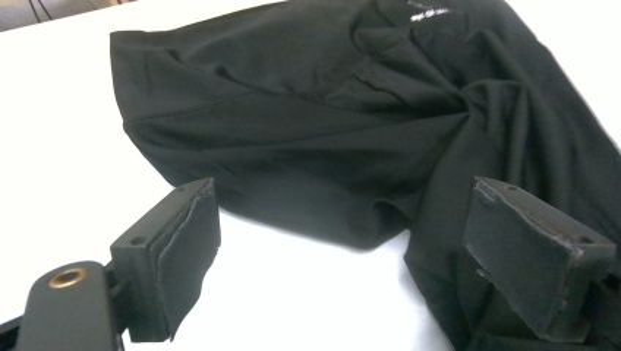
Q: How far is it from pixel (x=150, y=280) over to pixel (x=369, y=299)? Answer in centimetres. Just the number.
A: 11.5
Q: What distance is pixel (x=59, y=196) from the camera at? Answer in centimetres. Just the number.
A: 17.0
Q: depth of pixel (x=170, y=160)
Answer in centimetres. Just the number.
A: 18.6
